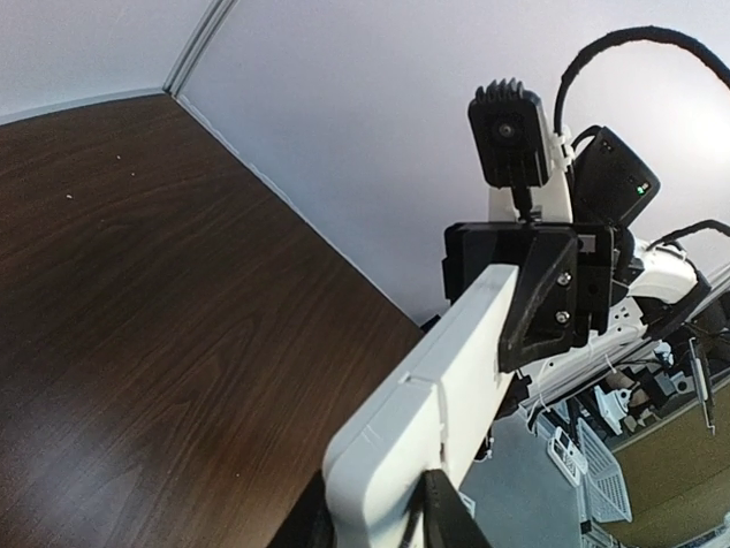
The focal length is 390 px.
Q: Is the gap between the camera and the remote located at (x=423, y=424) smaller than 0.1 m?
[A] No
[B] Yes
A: [B] Yes
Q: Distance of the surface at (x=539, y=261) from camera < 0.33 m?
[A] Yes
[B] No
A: [A] Yes
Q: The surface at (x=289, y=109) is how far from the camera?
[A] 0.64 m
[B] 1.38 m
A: [A] 0.64 m
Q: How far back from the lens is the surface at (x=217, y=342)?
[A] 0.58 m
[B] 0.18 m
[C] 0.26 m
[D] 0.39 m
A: [D] 0.39 m
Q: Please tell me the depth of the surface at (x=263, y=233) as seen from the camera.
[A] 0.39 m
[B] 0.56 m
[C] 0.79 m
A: [B] 0.56 m
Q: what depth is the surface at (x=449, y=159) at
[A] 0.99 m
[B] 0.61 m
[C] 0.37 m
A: [B] 0.61 m
